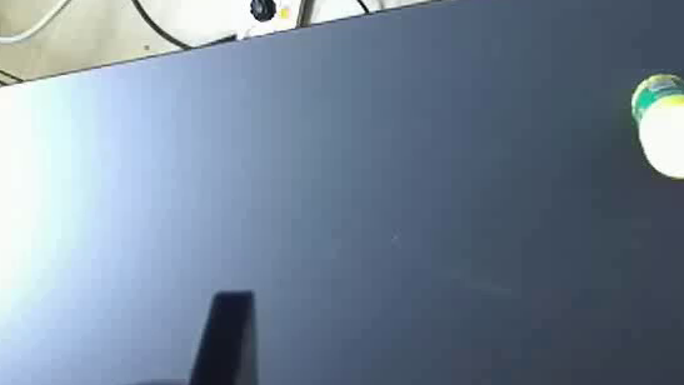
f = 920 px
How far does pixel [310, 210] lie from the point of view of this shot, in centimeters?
about 54.3 cm

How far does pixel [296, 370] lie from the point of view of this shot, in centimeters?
about 57.0 cm

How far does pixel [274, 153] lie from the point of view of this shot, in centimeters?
about 54.2 cm

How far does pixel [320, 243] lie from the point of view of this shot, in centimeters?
about 54.6 cm

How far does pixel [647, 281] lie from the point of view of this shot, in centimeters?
about 50.3 cm

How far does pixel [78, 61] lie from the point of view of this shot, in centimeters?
about 139.1 cm

